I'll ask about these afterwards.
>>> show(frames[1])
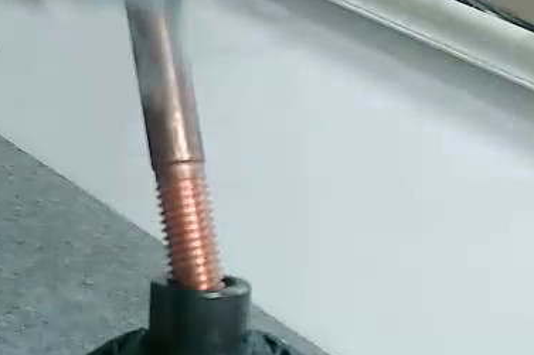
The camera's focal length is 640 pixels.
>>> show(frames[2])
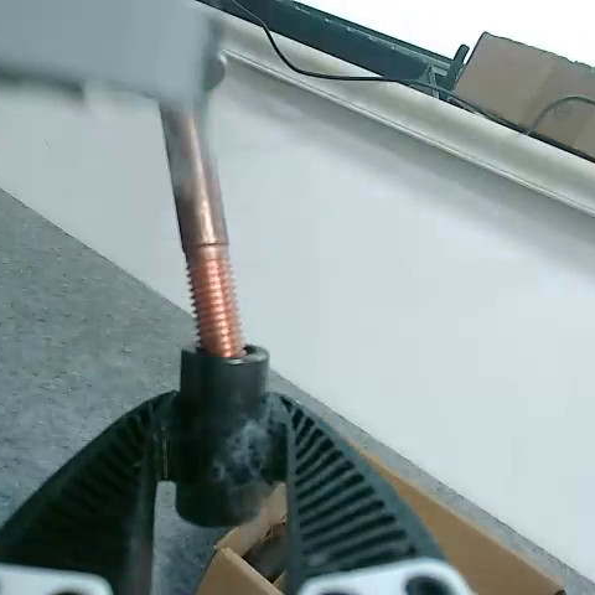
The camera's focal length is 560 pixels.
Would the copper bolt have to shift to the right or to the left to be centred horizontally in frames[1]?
right

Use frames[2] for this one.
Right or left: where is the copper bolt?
left

